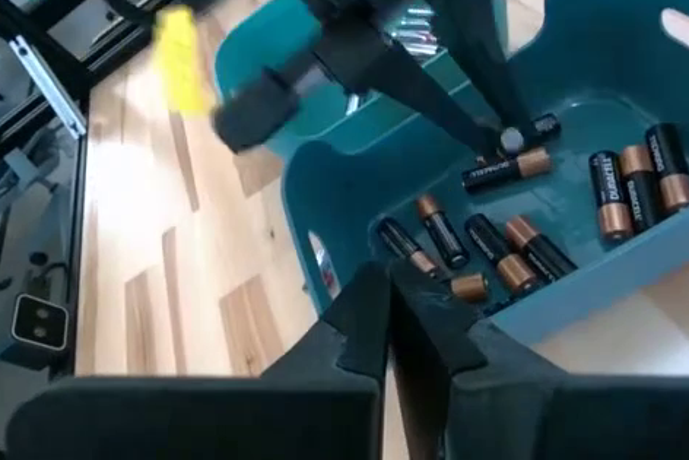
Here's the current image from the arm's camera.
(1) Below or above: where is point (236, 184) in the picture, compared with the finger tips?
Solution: Above
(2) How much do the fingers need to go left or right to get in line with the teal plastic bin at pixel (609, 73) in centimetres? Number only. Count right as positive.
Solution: +14.4
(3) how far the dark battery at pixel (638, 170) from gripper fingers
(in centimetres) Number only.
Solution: 19.1
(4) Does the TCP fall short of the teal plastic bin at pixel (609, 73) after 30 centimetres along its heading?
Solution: No
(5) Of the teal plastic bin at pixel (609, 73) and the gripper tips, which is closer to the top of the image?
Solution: The teal plastic bin at pixel (609, 73)
